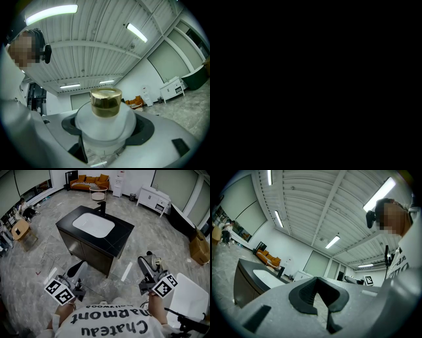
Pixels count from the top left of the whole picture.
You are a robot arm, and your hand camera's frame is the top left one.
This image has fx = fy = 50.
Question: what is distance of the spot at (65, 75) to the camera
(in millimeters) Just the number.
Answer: 2156

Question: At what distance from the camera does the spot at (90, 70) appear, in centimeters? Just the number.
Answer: 256.3

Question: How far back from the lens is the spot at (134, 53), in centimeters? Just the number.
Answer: 219.3

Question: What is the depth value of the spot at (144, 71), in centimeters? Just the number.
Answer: 259.9

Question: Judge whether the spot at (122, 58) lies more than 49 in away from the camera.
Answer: yes

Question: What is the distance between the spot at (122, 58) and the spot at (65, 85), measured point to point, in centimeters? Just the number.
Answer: 394.2

